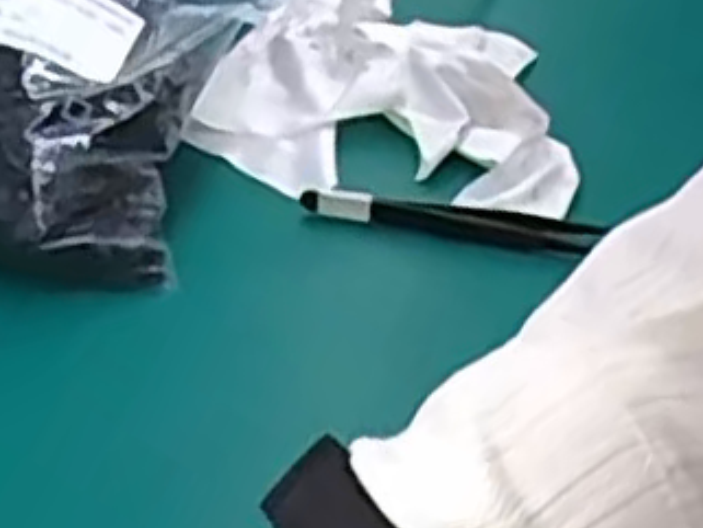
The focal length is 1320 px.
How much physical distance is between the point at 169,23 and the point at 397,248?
0.121 metres

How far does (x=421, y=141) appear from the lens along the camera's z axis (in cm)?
51.6

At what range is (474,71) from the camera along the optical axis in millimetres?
511

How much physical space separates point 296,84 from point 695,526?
334 mm

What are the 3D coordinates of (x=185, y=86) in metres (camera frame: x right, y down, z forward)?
(-0.060, -0.064, 0.484)

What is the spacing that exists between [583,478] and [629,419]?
0.048 ft

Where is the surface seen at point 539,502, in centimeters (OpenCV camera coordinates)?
(3.6, 4.5, 24.8)

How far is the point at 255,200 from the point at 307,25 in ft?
0.302

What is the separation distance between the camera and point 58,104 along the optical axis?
18.13 inches

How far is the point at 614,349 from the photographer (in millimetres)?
261

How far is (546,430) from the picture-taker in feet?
0.840

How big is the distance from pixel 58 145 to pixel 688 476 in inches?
10.74

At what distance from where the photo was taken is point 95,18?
487 millimetres

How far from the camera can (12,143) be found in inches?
18.12

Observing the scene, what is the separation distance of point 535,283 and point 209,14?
0.161m

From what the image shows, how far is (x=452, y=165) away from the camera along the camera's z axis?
518mm

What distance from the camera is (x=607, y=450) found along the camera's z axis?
0.252 meters

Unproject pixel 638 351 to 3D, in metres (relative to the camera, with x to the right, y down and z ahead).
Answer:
(0.057, 0.017, 0.258)
